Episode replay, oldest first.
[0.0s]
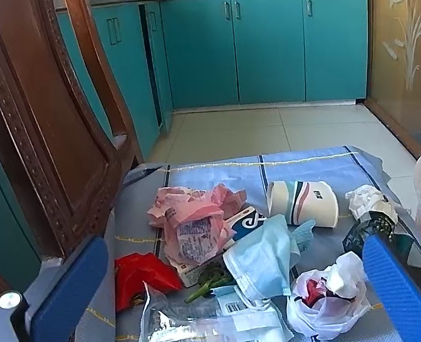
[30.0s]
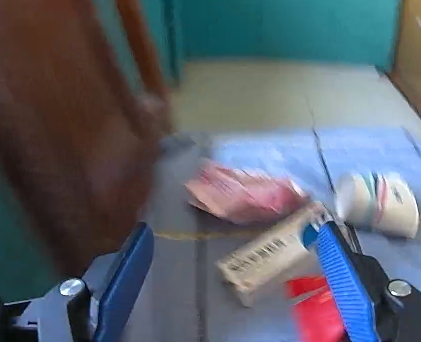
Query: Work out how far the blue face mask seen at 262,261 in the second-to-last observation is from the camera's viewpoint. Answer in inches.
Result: 10.7in
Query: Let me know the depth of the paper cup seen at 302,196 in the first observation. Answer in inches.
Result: 15.0in
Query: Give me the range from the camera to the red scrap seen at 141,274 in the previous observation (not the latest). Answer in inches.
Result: 12.4in
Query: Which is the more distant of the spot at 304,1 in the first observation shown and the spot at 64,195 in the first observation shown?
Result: the spot at 304,1 in the first observation shown
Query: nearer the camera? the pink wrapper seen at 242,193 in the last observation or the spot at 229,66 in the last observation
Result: the pink wrapper seen at 242,193 in the last observation
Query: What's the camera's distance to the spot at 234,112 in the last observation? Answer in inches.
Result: 54.2in
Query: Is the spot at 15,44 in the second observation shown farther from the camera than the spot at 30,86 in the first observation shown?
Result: no
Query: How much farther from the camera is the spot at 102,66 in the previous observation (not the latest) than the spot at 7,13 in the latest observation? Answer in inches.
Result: 12.3in
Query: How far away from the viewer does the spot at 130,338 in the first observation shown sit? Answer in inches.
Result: 10.9in
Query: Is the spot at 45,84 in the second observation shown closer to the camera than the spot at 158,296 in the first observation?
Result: yes
